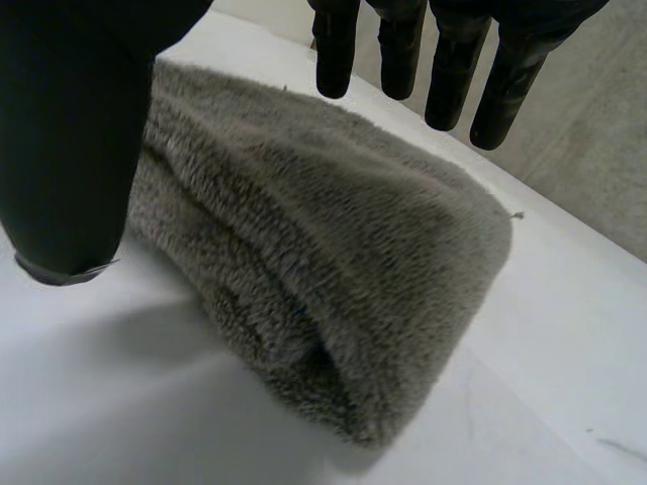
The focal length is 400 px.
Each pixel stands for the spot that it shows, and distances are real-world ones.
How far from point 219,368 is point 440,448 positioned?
8.6 cm

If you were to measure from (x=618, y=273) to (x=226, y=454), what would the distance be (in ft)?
1.62

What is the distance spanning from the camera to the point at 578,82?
60.5cm

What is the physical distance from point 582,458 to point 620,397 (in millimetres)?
78

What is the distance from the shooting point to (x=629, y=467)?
0.597 ft

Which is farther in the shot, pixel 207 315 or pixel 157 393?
pixel 207 315

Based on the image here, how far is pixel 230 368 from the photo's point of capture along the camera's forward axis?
13.8 cm

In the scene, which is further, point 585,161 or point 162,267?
point 585,161

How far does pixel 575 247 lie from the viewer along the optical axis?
0.46m

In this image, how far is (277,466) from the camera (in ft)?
0.39

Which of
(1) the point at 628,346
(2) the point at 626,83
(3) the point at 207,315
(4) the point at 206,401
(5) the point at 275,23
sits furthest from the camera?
(5) the point at 275,23

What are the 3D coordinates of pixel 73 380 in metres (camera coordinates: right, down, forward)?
(-0.072, 0.041, 0.114)

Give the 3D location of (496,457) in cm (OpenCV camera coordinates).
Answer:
(6.9, 8.5, 15.4)

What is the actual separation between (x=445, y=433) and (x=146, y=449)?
107 millimetres

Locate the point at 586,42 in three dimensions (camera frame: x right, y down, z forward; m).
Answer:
(0.401, -0.295, 0.592)

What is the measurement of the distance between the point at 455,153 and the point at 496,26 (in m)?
0.24

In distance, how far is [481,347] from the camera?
0.21 metres

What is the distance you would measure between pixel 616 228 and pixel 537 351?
0.49 metres

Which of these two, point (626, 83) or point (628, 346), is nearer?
point (628, 346)

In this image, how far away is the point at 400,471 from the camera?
0.433 feet

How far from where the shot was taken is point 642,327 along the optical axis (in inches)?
13.09

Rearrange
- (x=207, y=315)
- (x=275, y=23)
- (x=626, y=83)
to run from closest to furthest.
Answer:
(x=207, y=315) → (x=626, y=83) → (x=275, y=23)

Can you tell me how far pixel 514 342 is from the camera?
0.749ft
